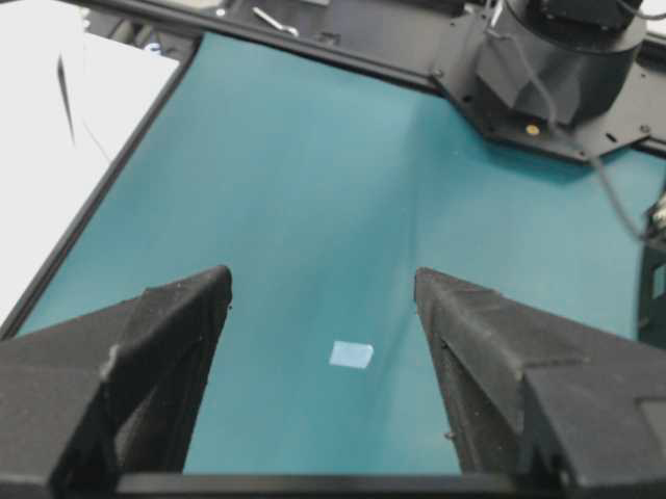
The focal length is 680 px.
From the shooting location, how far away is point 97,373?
91 millimetres

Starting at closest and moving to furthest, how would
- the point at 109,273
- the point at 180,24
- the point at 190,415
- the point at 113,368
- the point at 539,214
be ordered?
the point at 113,368
the point at 190,415
the point at 109,273
the point at 539,214
the point at 180,24

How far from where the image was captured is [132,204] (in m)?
0.512

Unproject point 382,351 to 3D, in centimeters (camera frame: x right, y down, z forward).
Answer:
(3.7, 6.4, 46.2)

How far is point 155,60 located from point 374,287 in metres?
0.300

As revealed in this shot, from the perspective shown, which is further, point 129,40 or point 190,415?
point 129,40

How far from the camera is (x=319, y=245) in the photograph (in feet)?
1.668

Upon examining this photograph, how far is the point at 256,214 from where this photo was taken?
51.9 centimetres

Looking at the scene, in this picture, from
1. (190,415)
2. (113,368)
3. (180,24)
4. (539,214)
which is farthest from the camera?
(180,24)

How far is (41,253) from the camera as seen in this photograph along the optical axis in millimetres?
478

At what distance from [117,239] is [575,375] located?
17.62 inches

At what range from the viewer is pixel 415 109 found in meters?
0.610

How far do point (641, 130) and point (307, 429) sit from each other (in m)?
0.407

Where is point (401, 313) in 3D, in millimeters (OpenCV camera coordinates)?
(52, 39, 482)

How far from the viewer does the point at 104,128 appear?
1.820ft

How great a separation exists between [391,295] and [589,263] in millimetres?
165

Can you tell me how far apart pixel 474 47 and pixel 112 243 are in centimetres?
37.4

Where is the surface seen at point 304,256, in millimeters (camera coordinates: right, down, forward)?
(-18, -2, 502)

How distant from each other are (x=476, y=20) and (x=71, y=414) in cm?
64.4

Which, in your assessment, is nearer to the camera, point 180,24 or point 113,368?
point 113,368

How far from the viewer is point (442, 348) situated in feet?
0.438

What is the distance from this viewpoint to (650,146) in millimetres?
606
